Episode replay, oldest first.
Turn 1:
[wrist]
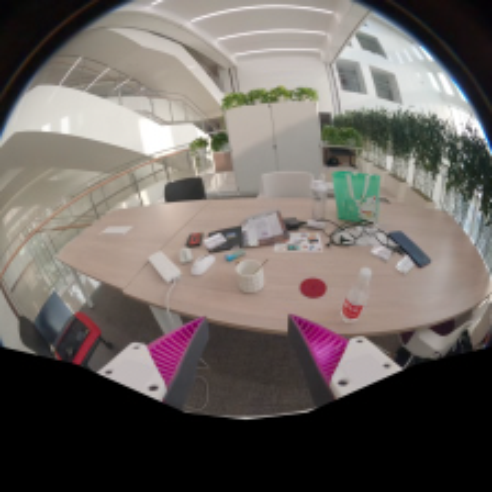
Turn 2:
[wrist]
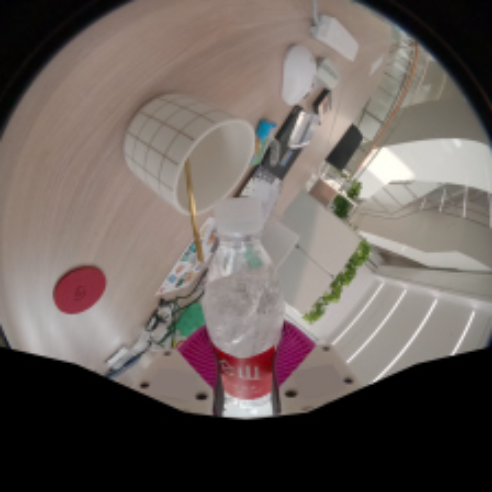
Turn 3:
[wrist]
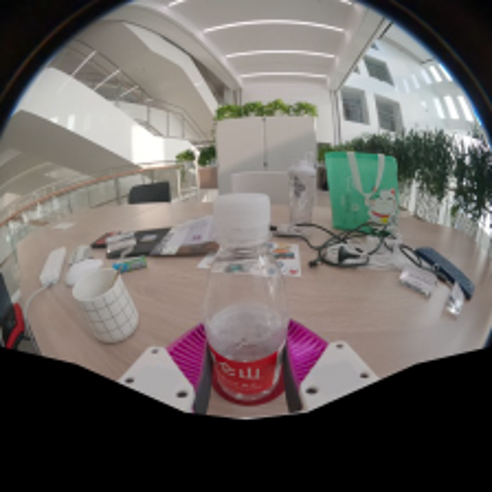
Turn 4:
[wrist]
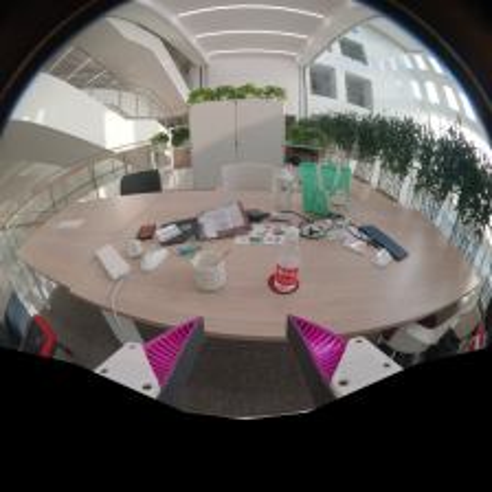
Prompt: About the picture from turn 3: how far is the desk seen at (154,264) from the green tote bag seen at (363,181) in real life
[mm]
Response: 606 millimetres

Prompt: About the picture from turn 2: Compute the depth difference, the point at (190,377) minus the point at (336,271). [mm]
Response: -2599 millimetres

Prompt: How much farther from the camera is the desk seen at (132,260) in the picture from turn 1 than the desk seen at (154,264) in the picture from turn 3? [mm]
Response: 492 millimetres

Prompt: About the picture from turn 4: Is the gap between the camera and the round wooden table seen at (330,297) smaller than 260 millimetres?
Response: no

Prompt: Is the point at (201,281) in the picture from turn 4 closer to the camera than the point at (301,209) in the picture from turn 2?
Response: yes

